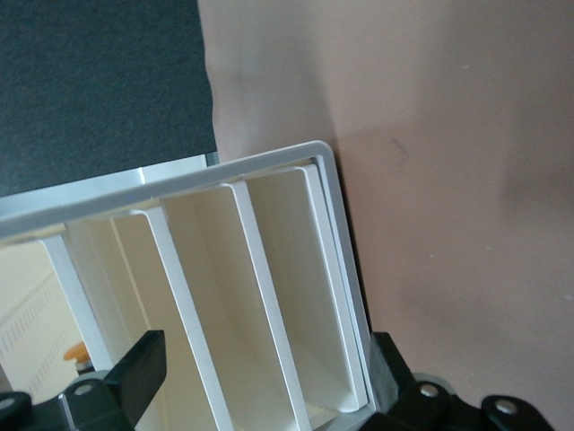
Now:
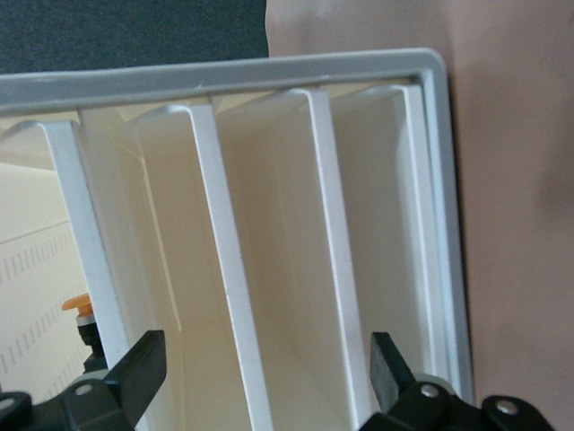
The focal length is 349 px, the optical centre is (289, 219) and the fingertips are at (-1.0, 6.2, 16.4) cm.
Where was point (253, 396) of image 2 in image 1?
[213, 400]
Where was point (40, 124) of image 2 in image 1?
[40, 240]
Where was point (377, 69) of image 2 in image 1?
[280, 162]
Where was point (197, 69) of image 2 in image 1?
[148, 188]
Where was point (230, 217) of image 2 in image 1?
[181, 276]
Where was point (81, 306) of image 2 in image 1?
[78, 356]
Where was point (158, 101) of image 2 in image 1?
[122, 210]
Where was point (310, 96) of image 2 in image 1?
[233, 188]
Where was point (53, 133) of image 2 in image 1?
[50, 245]
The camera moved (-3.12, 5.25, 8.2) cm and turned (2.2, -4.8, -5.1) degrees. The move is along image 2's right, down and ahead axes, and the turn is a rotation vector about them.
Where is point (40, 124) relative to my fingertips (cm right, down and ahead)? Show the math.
In image 1: (40, 240)
Lens distortion: small
Without the rotation = (40, 240) rotated by (-2.2, 4.8, 5.1) degrees = (80, 232)
Shift in y = 232 - 124 = 108 px
Pixels from centre = 232 - 219 = 13 px
Depth = (focal length * move down - pixels from centre * move ahead) / shift = (349 * 5.25 - 13 * 8.2) / 108 = (1832.25 - 106.6) / 108 = 1725.65 / 108 = 16.0 cm
Right of the camera ~ -11.6 cm
Down from the camera ~ -4.4 cm
From the fingertips = (right, down, depth) - fingertips = (-11.6, -4.4, 16.0) - (-1.0, 6.2, 16.4) = (-10.6, -10.6, -0.4) cm
Would closing now pinch that exact spot? no
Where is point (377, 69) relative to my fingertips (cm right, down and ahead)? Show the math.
In image 1: (280, 162)
Lens distortion: small
Without the rotation = (280, 162) rotated by (-2.2, 4.8, 5.1) degrees = (314, 176)
Shift in y = 176 - 69 = 107 px
Pixels from centre = 176 - 219 = -43 px
Depth = (focal length * move down - pixels from centre * move ahead) / shift = (349 * 5.25 - (-43) * 8.2) / 107 = (1832.25 - (-352.6)) / 107 = 2184.85 / 107 = 20.4 cm
Right of the camera = (x - centre x) * depth / focal length = (377 - 289) * 20.4 / 349 = 5.1 cm
Down from the camera = (y - centre y) * depth / focal length = (69 - 219) * 20.4 / 349 = -8.8 cm
From the fingertips = (right, down, depth) - fingertips = (5.1, -8.8, 20.4) - (-1.0, 6.2, 16.4) = (6.1, -15.0, 4.0) cm
Would closing now pinch that exact spot? no
